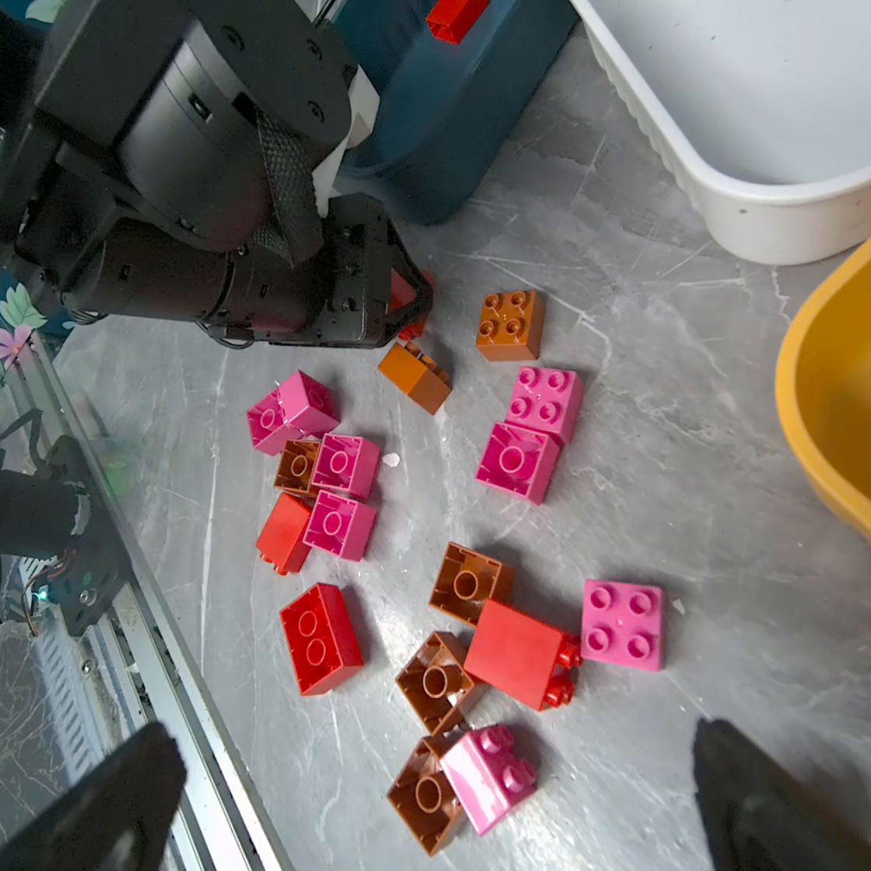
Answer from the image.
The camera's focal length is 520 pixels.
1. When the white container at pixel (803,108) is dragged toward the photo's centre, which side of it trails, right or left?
right
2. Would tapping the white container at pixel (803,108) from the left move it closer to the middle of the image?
no
